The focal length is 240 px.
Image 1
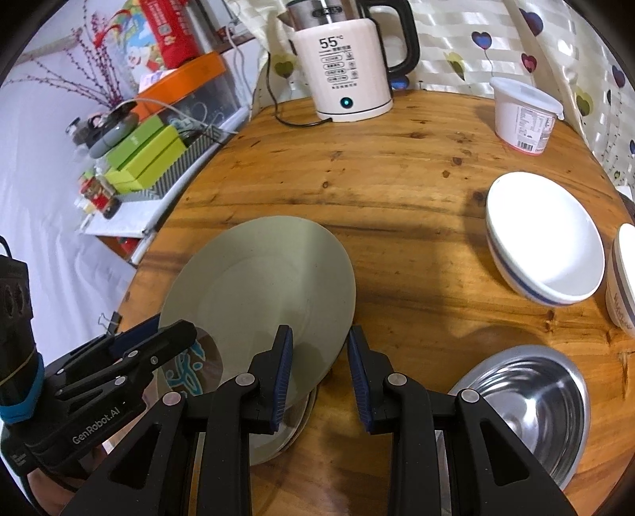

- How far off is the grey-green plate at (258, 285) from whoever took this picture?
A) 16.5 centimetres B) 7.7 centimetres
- A
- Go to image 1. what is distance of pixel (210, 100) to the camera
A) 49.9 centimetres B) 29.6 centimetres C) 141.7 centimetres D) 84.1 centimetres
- A
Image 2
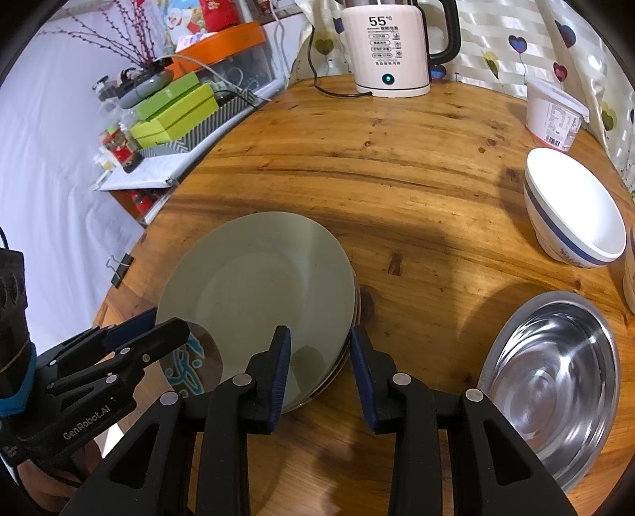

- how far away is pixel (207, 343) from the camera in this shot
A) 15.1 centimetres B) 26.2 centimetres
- A
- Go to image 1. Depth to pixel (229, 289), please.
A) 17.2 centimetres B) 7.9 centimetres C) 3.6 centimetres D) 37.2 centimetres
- A
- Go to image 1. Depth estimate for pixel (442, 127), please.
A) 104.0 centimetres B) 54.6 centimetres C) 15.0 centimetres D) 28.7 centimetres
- D
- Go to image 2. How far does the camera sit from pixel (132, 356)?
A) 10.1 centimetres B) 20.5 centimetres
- A
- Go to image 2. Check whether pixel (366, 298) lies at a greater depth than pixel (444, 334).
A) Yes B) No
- A
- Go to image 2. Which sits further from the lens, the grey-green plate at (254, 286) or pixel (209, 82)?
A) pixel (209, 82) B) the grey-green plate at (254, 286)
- A
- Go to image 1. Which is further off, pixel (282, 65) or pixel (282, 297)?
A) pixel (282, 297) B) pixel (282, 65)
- B
